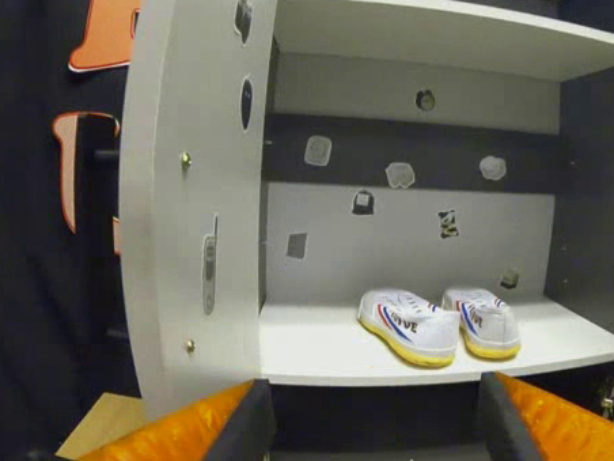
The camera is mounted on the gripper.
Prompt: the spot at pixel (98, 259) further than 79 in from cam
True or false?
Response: False.

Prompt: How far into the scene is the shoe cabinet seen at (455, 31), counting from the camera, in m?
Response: 0.470 m.

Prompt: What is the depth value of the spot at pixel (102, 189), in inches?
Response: 31.4 in.

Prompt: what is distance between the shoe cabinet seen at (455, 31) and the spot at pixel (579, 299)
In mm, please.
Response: 516 mm.

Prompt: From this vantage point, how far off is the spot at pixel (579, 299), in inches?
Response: 23.8 in.

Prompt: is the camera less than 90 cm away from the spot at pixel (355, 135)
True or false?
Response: True.

